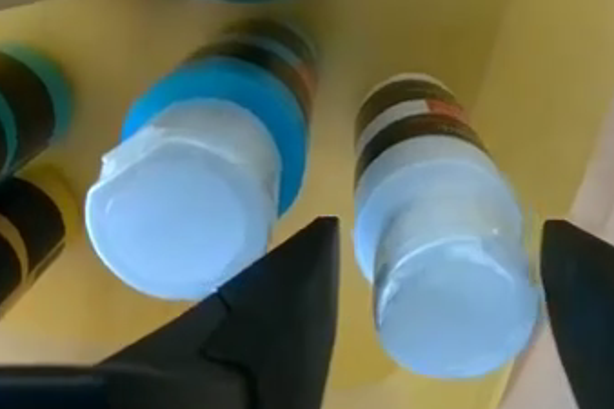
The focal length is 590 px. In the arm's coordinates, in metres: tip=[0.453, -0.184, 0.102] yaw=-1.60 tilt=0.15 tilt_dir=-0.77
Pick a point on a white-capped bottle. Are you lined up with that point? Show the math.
White-capped bottle: at (436, 259)
Where the gripper would land: (441, 256)
Gap right in the image: about -0.005 m
Gap up in the image: about 0.009 m
Image right, in the arm's axes = (cos(yaw), sin(yaw)) = (cos(-1.60), sin(-1.60)) = (-0.029, -1.000)
Image up, in the arm's axes = (-sin(yaw), cos(yaw)) = (1.000, -0.029)
Move = gap right * image right + gap up * image up = -0.005 * (-0.029, -1.000) + 0.009 * (1.000, -0.029) = (0.009, 0.005) m
New position = tip + move = (0.453, -0.184) + (0.009, 0.005) = (0.462, -0.179) m
Distance to move = sqrt(0.009^2 + 0.005^2) = 0.010 m
Lined up (within 0.02 m)? 0.010 < 0.02, so yes
